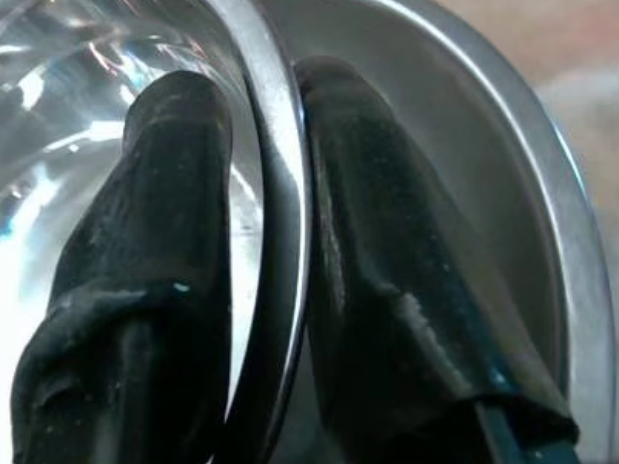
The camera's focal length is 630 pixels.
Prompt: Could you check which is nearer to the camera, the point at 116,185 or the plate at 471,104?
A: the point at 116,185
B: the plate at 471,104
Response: A

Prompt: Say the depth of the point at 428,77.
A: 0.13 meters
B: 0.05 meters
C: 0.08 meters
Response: A

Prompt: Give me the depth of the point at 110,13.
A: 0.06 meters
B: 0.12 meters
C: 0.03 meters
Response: B

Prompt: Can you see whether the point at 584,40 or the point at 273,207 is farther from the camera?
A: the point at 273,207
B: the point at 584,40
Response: B

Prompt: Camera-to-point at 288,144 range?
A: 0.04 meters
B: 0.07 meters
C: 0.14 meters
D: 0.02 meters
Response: B

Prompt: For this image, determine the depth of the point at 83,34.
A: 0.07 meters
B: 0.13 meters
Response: B

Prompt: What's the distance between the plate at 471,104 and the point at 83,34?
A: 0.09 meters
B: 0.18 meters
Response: A

